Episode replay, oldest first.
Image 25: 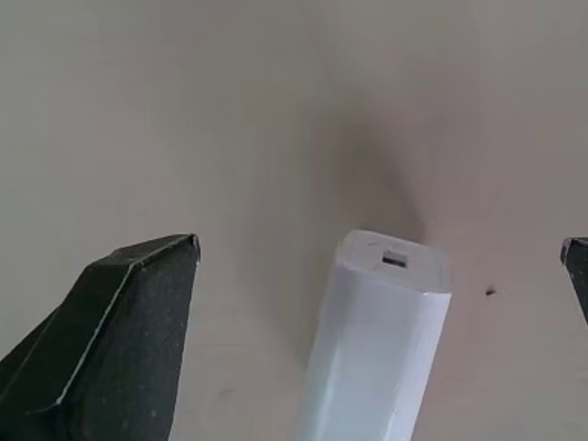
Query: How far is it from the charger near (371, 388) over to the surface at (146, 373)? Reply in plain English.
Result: Best guess: 0.064 meters.
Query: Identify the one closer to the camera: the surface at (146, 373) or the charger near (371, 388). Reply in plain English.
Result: The surface at (146, 373) is nearer the lens.
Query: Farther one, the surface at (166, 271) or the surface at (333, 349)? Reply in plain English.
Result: I'd go with the surface at (333, 349).
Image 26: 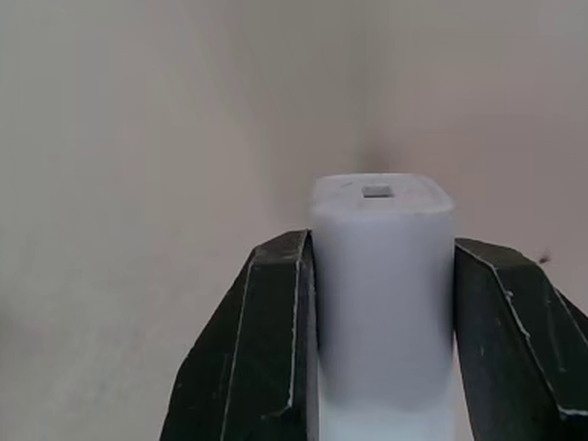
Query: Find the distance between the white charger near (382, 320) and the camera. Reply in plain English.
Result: That's 0.090 meters.
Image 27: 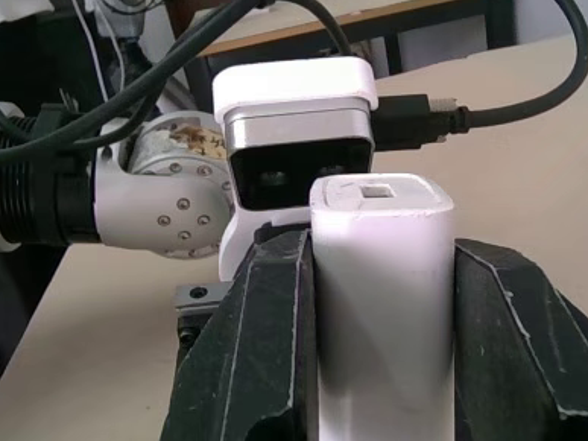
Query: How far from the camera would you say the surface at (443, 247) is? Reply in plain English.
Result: Maybe 0.085 meters.
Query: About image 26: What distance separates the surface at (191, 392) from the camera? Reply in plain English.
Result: The camera is 0.065 meters from the surface at (191, 392).
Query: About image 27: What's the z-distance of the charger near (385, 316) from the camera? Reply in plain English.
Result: Looks like 0.087 meters.
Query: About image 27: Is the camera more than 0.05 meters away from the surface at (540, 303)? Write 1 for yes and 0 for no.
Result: 1
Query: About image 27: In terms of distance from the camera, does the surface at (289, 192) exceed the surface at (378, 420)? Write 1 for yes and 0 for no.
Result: 1
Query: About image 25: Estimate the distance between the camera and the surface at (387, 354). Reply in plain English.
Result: That's 0.130 meters.
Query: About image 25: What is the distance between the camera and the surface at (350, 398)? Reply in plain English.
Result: The camera is 0.132 meters from the surface at (350, 398).
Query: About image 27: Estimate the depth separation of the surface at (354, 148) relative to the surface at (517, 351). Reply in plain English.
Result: It's 0.096 meters farther away.
